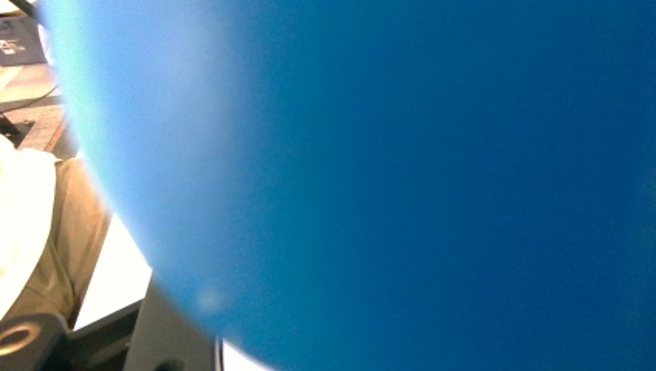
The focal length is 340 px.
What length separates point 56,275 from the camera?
298 millimetres

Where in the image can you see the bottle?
[387,178]

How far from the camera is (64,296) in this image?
30.4 centimetres

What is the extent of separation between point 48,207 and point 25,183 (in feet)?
0.127

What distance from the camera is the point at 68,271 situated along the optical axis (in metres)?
0.319

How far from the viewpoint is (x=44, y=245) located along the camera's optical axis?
0.910 ft

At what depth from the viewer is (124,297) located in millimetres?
168

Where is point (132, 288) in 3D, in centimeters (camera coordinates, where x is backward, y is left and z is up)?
(-17.1, 10.0, -5.3)

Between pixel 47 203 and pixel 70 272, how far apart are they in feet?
0.230

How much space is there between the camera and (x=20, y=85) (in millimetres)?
1505

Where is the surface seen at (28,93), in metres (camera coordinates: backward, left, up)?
(-1.452, 1.299, 0.398)

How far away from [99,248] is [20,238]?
2.45 inches

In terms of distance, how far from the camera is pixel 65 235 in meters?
0.319

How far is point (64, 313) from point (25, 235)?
79mm

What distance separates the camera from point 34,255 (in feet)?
0.885
